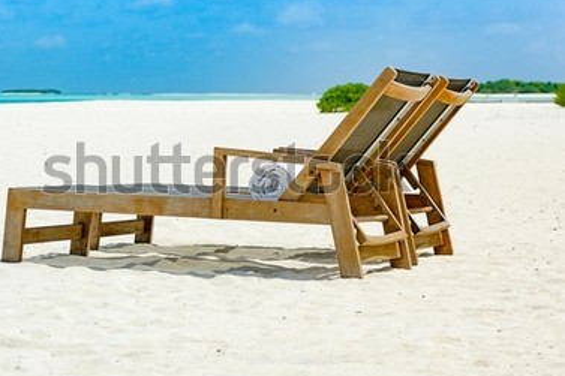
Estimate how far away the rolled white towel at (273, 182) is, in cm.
603.5
